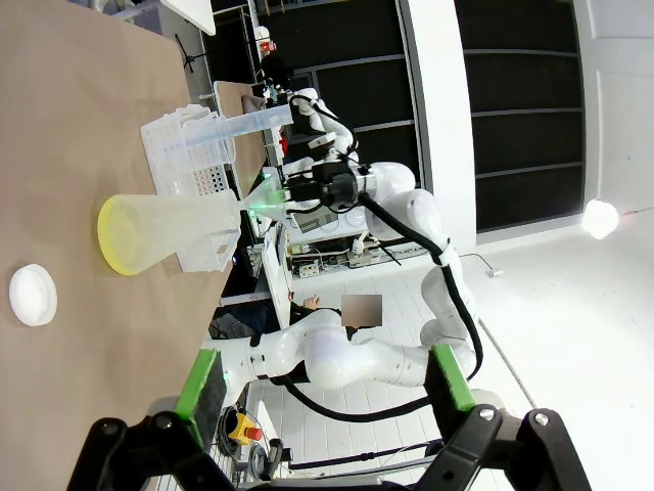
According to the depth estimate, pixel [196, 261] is 0.6m from the camera.
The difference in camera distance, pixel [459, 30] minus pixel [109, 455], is 3.7m.
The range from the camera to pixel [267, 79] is 3.8m.
